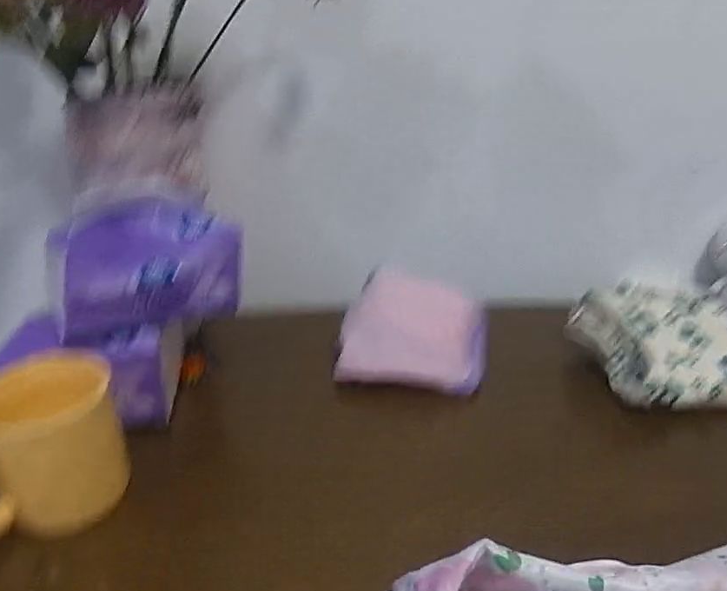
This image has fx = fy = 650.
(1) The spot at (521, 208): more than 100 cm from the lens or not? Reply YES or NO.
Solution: NO
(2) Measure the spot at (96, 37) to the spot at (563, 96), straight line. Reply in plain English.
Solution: The actual distance between the spot at (96, 37) and the spot at (563, 96) is close to 47 cm.
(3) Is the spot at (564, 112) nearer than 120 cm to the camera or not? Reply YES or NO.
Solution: YES
